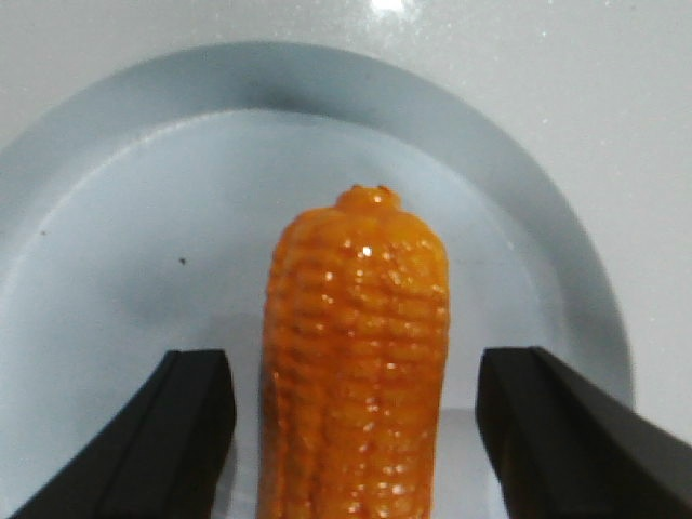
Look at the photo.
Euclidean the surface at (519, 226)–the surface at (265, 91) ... 3.3 inches.
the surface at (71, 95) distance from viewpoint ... 6.0 inches.
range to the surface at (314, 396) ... 4.4 inches.
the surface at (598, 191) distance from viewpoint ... 6.3 inches.
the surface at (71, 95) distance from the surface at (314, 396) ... 4.3 inches.
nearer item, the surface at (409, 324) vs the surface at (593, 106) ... The surface at (409, 324).
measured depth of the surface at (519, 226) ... 6.1 inches.
